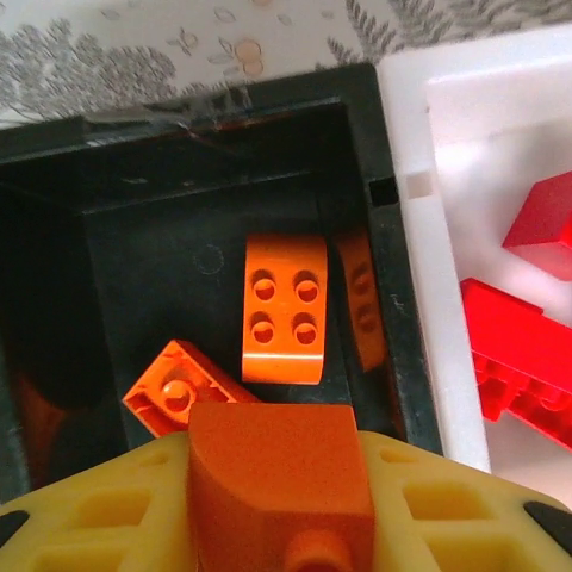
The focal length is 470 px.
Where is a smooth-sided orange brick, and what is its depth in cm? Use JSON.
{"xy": [287, 267], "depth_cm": 17.7}
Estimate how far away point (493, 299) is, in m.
0.141
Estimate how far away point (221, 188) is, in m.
0.195
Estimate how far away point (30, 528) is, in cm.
6.0
